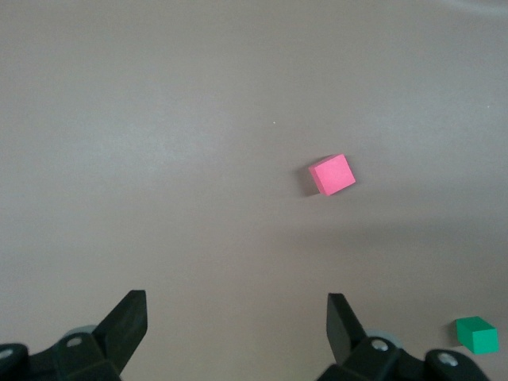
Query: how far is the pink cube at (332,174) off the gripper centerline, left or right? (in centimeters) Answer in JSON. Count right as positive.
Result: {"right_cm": 14.9}
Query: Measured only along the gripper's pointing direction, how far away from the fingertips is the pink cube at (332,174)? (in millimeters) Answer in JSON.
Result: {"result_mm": 411}
